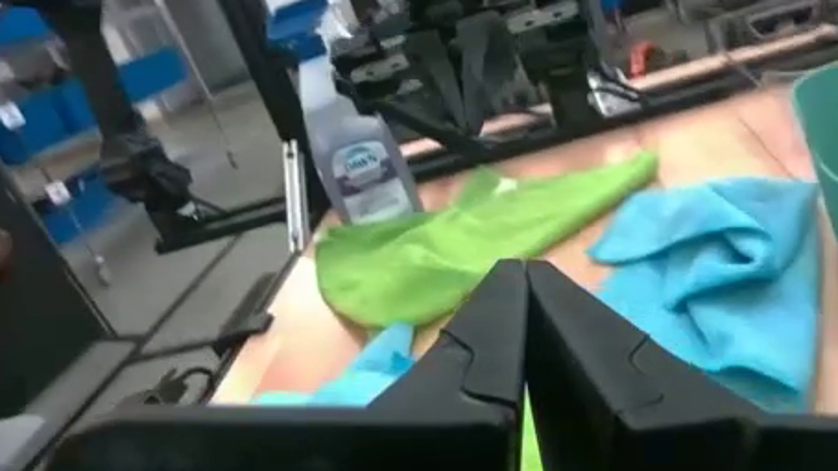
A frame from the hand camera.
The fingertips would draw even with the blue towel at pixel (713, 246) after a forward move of 27.0 cm.
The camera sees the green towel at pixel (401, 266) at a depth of 51.3 cm.
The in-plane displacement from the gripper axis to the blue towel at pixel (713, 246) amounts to 15.3 cm to the right and 13.1 cm down.
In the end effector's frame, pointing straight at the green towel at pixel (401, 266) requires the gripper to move down.
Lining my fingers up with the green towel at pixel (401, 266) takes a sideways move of 7.2 cm to the left.
